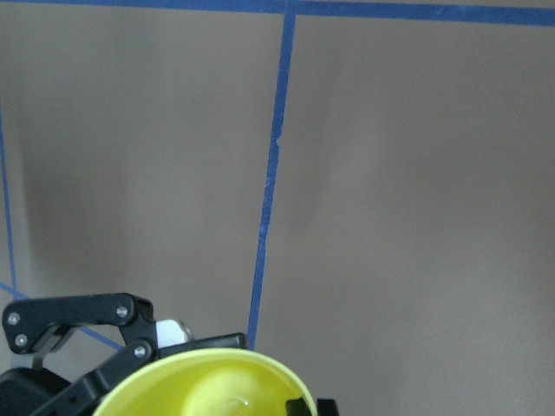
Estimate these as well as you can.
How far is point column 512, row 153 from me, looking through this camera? The distance between the lens and point column 512, row 153 is 265mm.
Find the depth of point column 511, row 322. Point column 511, row 322 appears at a camera distance of 289mm.
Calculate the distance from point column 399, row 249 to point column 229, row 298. A string stretched from point column 399, row 249 to point column 229, row 298 would measure 181mm.
